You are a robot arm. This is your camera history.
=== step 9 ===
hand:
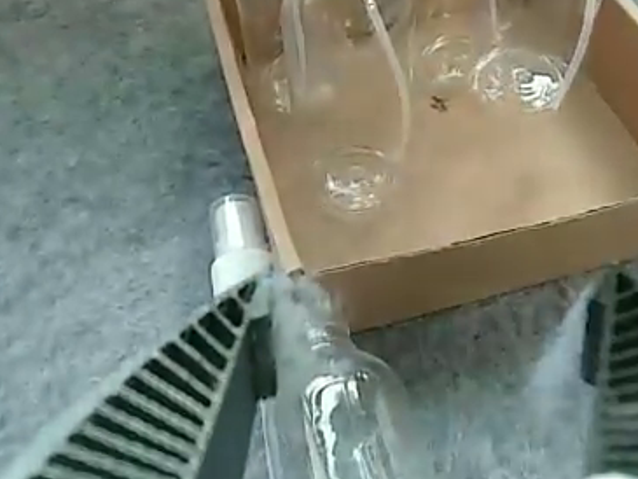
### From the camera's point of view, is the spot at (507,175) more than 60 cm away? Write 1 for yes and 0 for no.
0

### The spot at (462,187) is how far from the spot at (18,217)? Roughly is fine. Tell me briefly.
Estimated: 17 cm.

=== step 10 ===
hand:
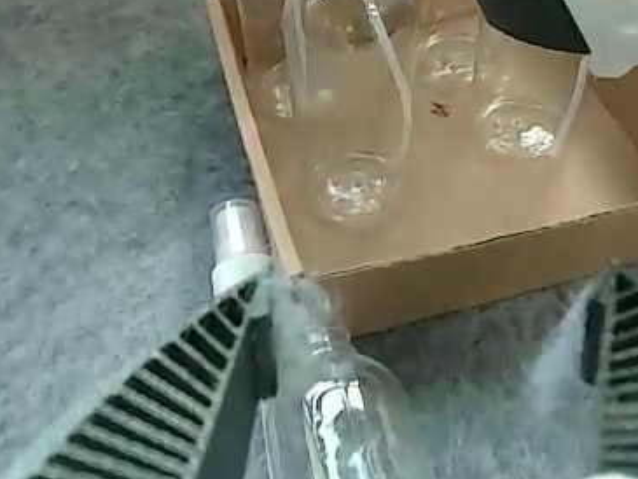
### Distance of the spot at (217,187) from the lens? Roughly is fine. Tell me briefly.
Estimated at 31 cm.

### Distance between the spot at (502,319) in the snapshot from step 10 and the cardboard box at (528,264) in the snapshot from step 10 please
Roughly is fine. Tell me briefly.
Straight line: 2 cm.

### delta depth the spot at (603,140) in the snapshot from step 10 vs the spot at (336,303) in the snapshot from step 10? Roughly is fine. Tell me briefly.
6 cm farther.

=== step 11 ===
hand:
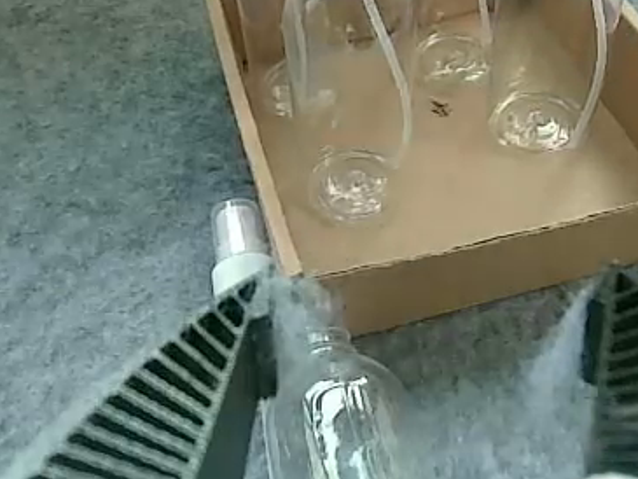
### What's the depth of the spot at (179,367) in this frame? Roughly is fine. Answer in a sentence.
The depth is 11 cm.

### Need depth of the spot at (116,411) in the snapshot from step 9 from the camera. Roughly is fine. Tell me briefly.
Maybe 10 cm.

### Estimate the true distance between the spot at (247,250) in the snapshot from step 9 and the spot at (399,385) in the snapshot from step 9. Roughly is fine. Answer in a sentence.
That's roughly 6 cm.

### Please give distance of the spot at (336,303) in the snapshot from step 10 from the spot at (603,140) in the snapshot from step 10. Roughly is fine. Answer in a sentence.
It's about 13 cm.

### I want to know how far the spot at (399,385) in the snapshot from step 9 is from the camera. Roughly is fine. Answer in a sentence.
I'd say 25 cm.

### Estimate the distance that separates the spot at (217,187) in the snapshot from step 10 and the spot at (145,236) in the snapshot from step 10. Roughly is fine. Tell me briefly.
Just about 3 cm.

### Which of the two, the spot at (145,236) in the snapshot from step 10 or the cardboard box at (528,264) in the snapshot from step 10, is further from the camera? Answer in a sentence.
The spot at (145,236) in the snapshot from step 10 lies farther out.

